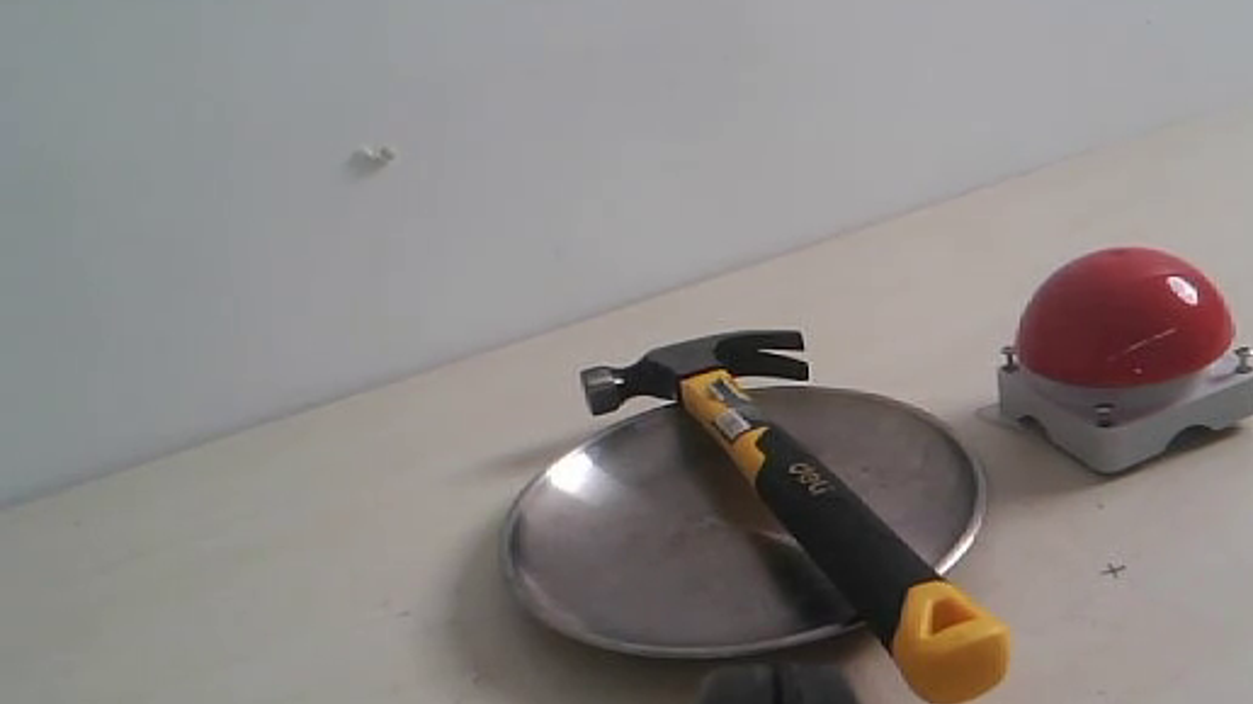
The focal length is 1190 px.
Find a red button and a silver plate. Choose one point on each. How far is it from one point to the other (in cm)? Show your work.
Red button: at (1120, 319), depth ≈ 50.7 cm
Silver plate: at (639, 544), depth ≈ 51.1 cm
Gap across the image ≈ 22.6 cm
Depth gap = 51.1 − 50.7 = 0.4 cm
Total distance = √(gap across the image² + depth gap²) = √(22.6² + 0.4²) = 22.6 cm
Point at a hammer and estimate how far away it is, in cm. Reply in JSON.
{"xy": [940, 637], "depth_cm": 36.1}
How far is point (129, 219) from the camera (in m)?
0.609
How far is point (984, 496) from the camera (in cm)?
48.4
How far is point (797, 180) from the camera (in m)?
0.784
